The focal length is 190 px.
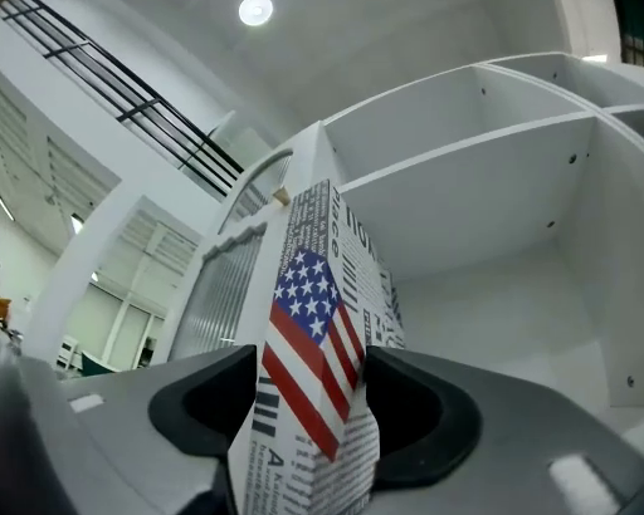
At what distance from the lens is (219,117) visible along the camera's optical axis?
101.83 inches

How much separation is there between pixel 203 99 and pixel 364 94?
310.9 centimetres

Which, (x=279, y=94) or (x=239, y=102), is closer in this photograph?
(x=239, y=102)

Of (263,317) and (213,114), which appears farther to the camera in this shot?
(213,114)

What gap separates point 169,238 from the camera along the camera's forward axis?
187.3 centimetres

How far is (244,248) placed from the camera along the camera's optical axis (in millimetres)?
274

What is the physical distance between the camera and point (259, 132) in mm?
3118

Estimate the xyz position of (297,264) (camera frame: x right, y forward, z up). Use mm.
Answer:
(-14, 107, -4)

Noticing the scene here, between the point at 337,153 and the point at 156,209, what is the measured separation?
1.708 m

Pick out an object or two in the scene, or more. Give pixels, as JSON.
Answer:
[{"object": "book", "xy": [316, 341]}]

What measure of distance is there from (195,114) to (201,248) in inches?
129.79

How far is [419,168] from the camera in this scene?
0.645 ft

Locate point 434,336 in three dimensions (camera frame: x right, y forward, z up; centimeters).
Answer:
(19.8, 29.9, -13.8)

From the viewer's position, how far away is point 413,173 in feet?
0.665

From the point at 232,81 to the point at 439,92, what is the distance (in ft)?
12.764

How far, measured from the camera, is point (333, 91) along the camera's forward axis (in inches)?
122.50

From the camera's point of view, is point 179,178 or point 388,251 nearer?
point 388,251

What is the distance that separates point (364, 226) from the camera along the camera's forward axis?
0.274m
